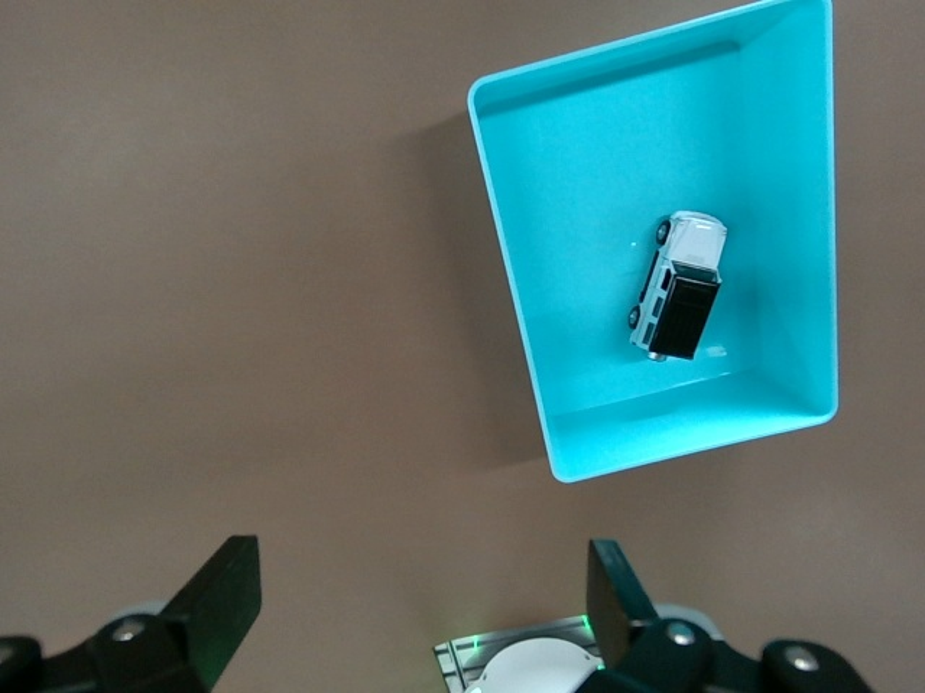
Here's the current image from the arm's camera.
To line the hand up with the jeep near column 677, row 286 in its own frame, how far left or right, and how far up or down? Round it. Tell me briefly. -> Go 19 cm to the right and 8 cm up.
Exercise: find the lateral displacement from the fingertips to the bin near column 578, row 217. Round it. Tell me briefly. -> 11 cm to the right.
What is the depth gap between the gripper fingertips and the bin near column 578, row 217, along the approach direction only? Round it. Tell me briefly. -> Approximately 35 cm.
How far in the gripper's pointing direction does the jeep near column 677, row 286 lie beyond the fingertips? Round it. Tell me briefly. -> Estimated 31 cm.
